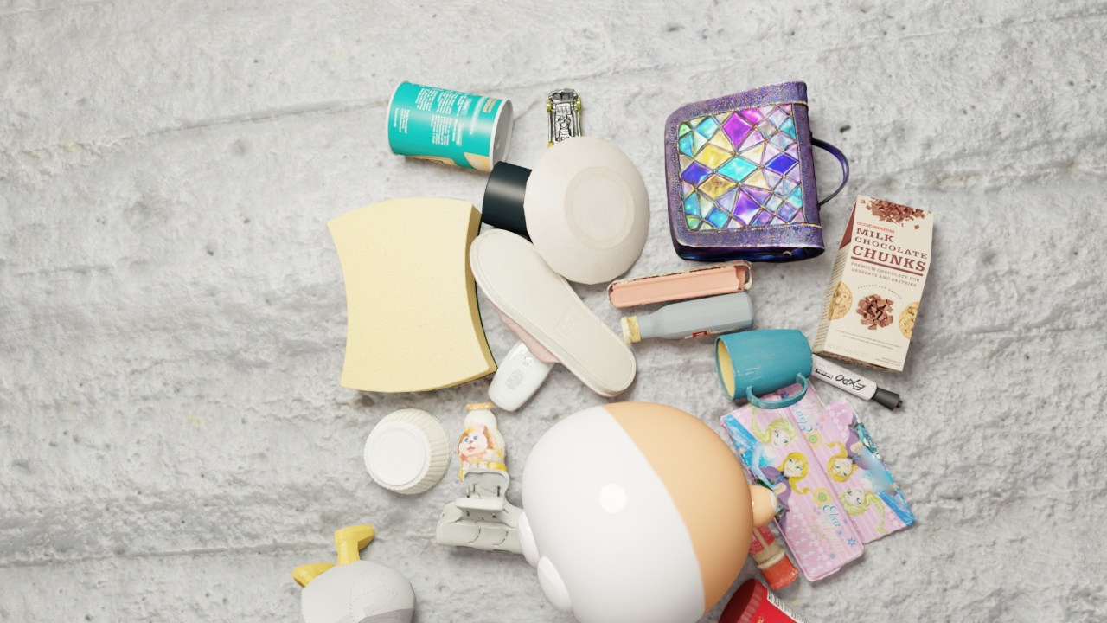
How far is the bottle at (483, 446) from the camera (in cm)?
103.2
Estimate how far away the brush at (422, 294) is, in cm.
105.3
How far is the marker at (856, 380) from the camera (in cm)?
100.7
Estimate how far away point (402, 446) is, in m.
1.012
